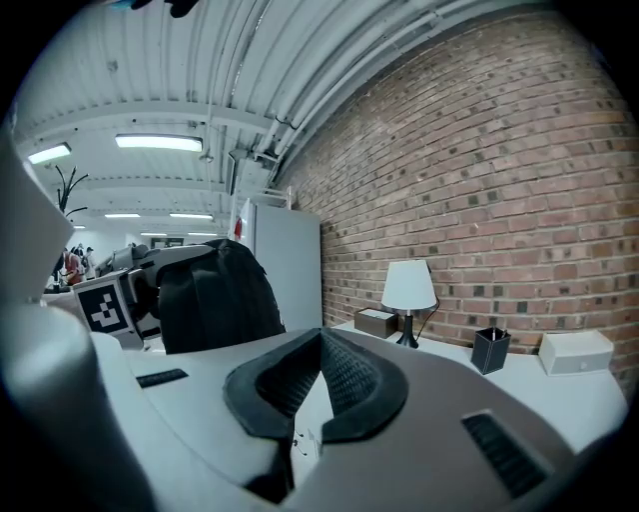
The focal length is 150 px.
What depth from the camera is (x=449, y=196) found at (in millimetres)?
498

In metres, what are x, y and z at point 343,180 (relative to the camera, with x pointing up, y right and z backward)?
(0.540, 0.168, -1.036)

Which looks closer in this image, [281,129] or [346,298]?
[346,298]

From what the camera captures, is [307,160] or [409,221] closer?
[409,221]

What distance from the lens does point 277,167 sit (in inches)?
78.06

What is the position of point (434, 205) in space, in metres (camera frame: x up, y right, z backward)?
(0.214, 0.501, -0.556)

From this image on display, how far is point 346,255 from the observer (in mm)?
1016

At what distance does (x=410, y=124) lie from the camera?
590mm

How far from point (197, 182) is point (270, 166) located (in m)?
1.971

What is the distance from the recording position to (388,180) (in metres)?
0.741

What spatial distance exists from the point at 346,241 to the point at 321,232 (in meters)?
0.309

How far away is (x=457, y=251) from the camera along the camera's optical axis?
0.483 m

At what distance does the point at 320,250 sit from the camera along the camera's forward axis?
1.270 m

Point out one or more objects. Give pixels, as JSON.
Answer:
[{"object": "backpack", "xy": [216, 295]}]

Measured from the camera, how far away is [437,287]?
1.791 ft

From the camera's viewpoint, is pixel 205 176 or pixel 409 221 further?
pixel 205 176

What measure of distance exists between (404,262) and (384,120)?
89.3 cm

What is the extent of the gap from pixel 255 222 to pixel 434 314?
106.5 cm
